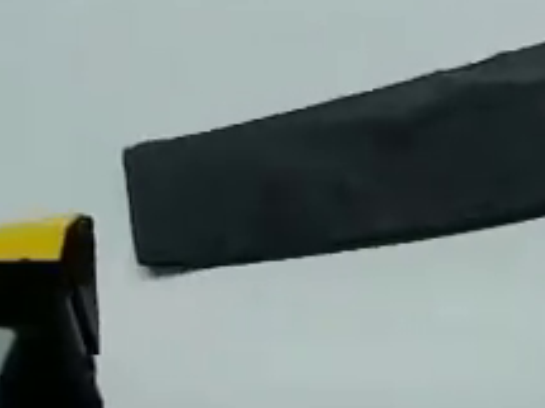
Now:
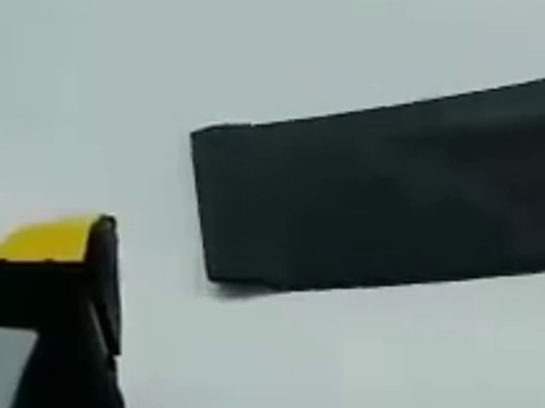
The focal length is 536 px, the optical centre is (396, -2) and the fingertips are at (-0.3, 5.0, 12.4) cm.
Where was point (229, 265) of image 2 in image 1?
[155, 251]
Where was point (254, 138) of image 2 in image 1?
[175, 148]
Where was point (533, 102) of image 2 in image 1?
[412, 97]
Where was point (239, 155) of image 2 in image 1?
[163, 164]
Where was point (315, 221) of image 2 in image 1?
[226, 211]
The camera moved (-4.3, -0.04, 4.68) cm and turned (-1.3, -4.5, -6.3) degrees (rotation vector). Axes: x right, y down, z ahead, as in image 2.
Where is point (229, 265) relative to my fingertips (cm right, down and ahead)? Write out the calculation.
Same point in image 1: (155, 251)
Lens distortion: too large to triangulate
Depth ~ 18.1 cm
Right of the camera ~ -6.5 cm
Down from the camera ~ 10.3 cm
From the fingertips = (right, down, depth) - fingertips = (-6.5, 10.3, 18.1) - (-0.3, 5.0, 12.4) = (-6.2, 5.3, 5.7) cm
Between the fingers? no
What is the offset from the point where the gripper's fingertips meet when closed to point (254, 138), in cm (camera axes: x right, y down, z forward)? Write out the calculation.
Same point in image 1: (175, 148)
Lens distortion: too large to triangulate
Depth ~ 23.9 cm
Right of the camera ~ -6.7 cm
Down from the camera ~ 6.5 cm
From the fingertips = (right, down, depth) - fingertips = (-6.7, 6.5, 23.9) - (-0.3, 5.0, 12.4) = (-6.4, 1.5, 11.5) cm
Between the fingers? no
